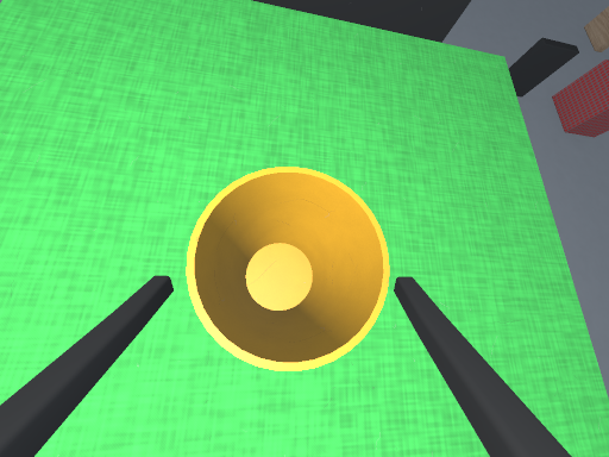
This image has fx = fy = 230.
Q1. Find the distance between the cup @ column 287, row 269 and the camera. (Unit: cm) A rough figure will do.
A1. roughly 19 centimeters

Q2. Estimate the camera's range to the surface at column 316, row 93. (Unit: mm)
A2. roughly 256 millimeters

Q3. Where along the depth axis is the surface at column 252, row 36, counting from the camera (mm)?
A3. roughly 264 millimeters

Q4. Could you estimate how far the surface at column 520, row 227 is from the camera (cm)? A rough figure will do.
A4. roughly 25 centimeters

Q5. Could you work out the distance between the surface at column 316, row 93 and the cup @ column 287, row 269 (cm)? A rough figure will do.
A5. roughly 20 centimeters

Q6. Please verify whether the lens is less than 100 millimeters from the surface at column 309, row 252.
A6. nope

